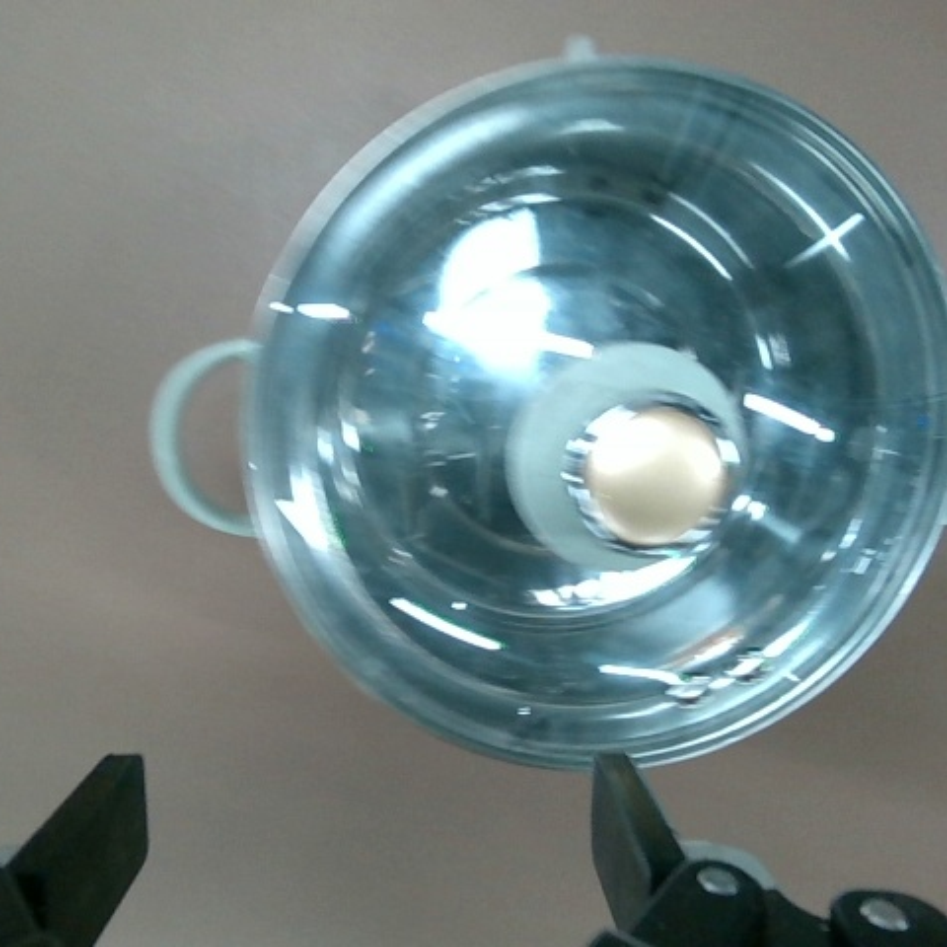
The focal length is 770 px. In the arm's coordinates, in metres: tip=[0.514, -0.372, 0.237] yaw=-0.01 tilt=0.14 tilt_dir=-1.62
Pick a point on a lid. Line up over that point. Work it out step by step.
Lid: at (602, 409)
Spot straight below the gripper: (394, 558)
Offset right in the image ≈ 0.061 m
Offset up in the image ≈ 0.069 m
Image right, in the arm's axes = (cos(yaw), sin(yaw)) = (cos(-0.01), sin(-0.01)) = (1.000, -0.010)
Image up, in the arm's axes = (-sin(yaw), cos(yaw)) = (0.010, 1.000)
Move = offset right × image right + offset up × image up = 0.061 × (1.000, -0.010) + 0.069 × (0.010, 1.000) = (0.062, 0.068) m
Goal = tip + move = (0.514, -0.372) + (0.062, 0.068) = (0.576, -0.304) m
Distance to move = √(0.062² + 0.068²) = 0.092 m
Lined up before the move (within 0.02 m)? 0.092 ≥ 0.02, so no
